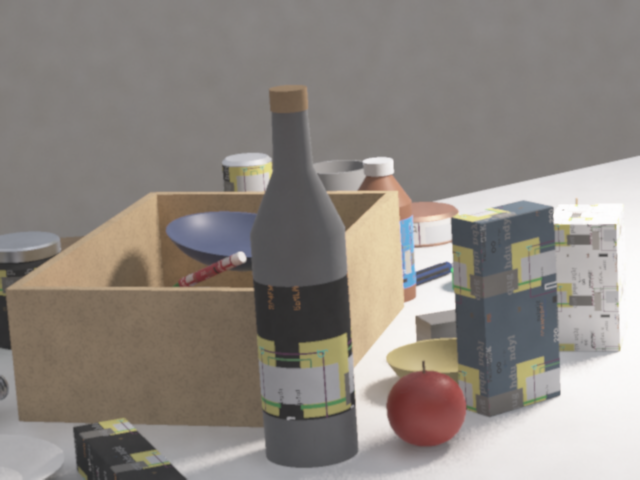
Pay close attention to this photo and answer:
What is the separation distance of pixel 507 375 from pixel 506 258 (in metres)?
0.101

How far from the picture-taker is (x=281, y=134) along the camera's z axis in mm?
1707

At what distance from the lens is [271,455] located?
1762 mm

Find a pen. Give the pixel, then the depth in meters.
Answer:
(211, 270), 2.005 meters

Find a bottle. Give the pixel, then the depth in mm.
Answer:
(302,302), 1713 mm

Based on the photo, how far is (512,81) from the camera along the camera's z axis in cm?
537.0

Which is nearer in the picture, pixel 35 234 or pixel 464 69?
pixel 35 234

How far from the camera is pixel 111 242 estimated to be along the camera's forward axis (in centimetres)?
210.3

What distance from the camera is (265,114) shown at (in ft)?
17.681

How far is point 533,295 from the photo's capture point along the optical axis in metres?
1.848

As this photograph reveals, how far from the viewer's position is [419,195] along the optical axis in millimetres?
5437

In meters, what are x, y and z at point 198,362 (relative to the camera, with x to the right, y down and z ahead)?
(-0.103, 0.104, 1.853)

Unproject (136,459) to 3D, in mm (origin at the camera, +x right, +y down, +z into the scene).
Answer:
(-141, 168, 1674)

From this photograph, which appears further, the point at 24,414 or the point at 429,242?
the point at 429,242

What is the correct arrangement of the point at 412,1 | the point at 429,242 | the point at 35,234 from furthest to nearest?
the point at 412,1, the point at 429,242, the point at 35,234

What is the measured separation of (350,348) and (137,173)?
3.714 meters

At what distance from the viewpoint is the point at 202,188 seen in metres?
5.432

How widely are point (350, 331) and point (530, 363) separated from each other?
19.1cm

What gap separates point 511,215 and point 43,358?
16.66 inches
